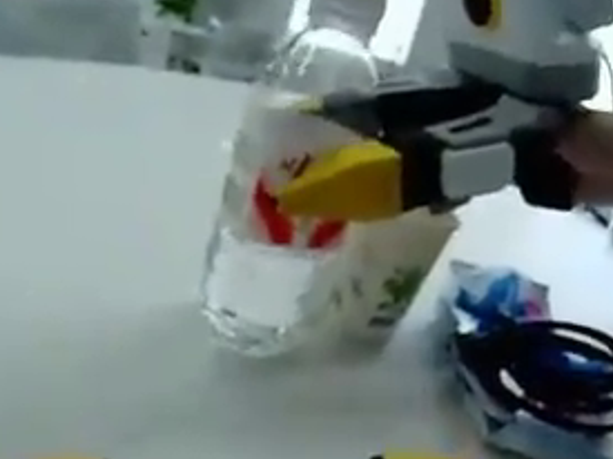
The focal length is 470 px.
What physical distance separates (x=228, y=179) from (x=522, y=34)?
15.1 centimetres

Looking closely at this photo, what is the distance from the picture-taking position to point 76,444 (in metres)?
0.144

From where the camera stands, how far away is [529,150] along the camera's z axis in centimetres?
18.6

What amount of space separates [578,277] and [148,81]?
0.772 meters

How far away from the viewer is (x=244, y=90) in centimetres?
97.9

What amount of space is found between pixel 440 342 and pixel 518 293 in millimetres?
81

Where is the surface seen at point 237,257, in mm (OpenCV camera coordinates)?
(-30, 12, 203)

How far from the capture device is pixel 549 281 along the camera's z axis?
1.607ft

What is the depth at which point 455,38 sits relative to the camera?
228mm

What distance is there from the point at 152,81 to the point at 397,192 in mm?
763

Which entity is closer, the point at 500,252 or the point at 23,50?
the point at 500,252

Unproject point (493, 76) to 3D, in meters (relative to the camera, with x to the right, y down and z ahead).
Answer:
(0.095, -0.076, 0.215)

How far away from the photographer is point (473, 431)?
223 millimetres

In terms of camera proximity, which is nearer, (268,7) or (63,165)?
(63,165)

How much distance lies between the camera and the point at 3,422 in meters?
0.137

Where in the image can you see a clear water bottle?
(266, 235)

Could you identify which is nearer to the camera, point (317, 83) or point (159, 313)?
point (317, 83)

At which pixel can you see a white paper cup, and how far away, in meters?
(411,270), 0.243 meters

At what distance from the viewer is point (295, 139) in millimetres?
179
